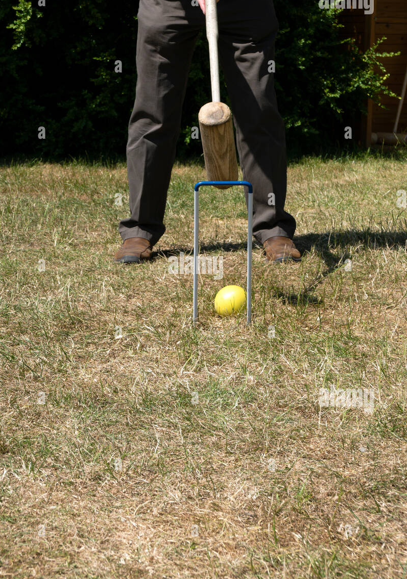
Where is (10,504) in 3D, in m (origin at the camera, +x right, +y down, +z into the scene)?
(-0.43, 0.48, 1.74)

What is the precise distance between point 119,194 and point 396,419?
322 centimetres

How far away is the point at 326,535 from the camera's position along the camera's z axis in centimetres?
163

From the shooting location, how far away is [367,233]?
3.94 meters

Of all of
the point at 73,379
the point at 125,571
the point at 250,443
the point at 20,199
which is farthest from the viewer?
the point at 20,199

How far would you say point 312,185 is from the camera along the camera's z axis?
531 cm

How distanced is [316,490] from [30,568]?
0.66m

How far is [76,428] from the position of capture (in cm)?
206

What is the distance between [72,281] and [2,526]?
1695 mm

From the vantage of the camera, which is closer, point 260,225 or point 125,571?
point 125,571

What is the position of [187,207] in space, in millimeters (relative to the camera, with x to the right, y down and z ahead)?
(-93, -483, 4570)

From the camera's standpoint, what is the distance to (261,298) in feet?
9.77

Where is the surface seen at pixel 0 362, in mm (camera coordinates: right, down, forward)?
(-652, 236, 2491)

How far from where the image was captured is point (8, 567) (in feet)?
5.03

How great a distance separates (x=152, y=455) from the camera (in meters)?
1.94

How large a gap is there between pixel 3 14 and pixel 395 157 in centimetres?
336

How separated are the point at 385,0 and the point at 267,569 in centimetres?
735

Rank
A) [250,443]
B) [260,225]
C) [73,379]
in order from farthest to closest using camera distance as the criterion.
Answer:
[260,225]
[73,379]
[250,443]

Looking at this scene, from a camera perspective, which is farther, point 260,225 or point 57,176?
point 57,176

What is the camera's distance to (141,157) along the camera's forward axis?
11.5 feet

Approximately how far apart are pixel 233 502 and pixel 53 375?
2.86 ft

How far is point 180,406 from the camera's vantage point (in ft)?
7.21

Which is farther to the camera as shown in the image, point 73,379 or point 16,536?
point 73,379
